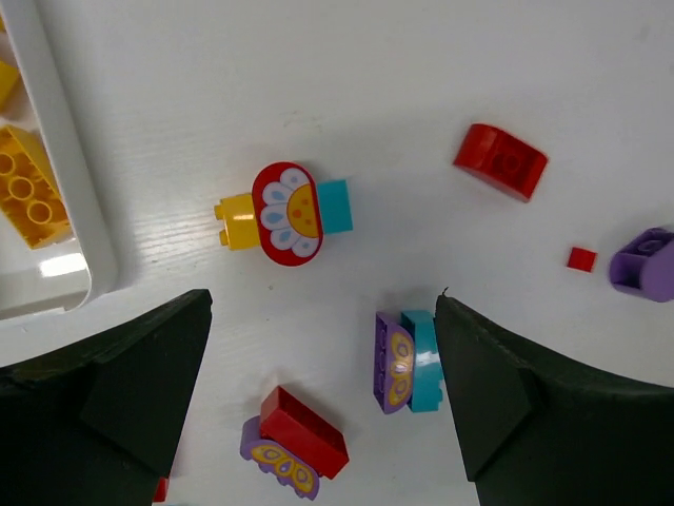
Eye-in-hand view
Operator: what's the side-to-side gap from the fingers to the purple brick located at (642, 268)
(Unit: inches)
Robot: 8.9 inches right
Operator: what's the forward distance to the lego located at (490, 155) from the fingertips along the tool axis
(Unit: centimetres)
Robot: 14.8 centimetres
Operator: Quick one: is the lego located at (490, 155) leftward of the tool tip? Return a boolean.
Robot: false
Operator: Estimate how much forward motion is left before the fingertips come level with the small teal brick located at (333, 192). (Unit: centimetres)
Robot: 10.9 centimetres
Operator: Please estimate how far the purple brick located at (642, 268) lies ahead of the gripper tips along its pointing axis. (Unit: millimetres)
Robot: 101 millimetres
